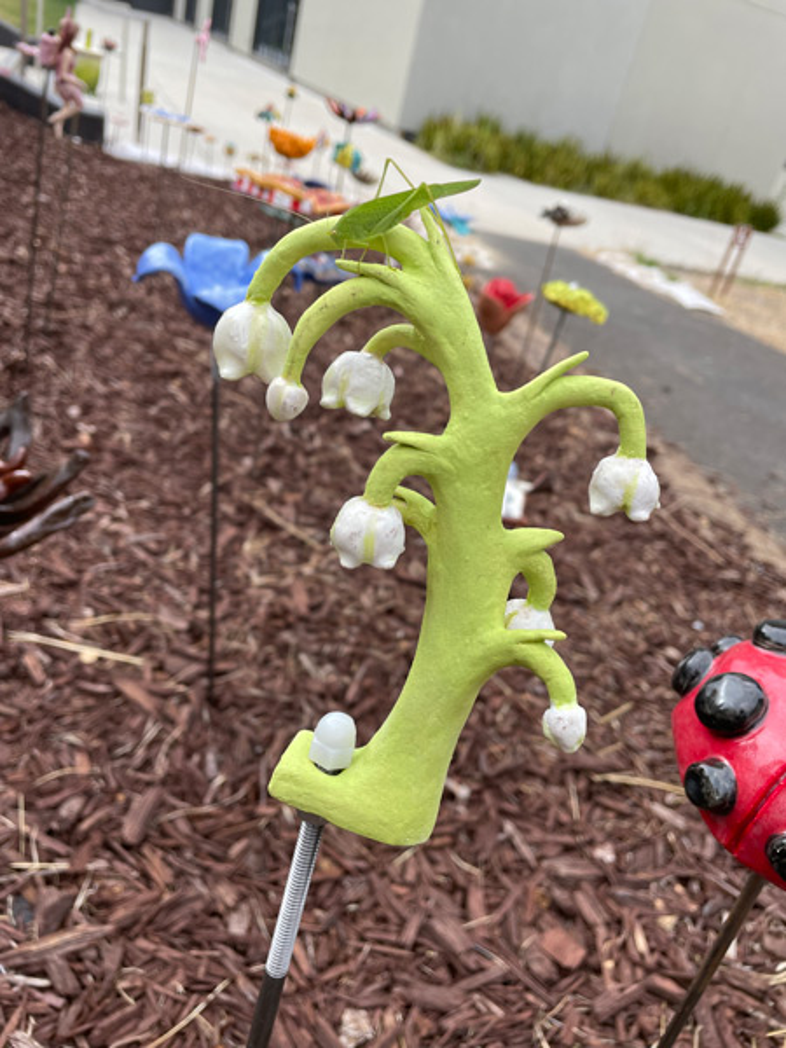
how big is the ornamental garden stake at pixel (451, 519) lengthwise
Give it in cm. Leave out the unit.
22.7
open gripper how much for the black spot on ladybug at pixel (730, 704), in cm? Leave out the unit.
2.4
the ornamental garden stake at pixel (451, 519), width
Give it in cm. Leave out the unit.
11.2
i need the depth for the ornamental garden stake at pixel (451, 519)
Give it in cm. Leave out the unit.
46.0
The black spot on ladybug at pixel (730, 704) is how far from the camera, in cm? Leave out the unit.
48.7
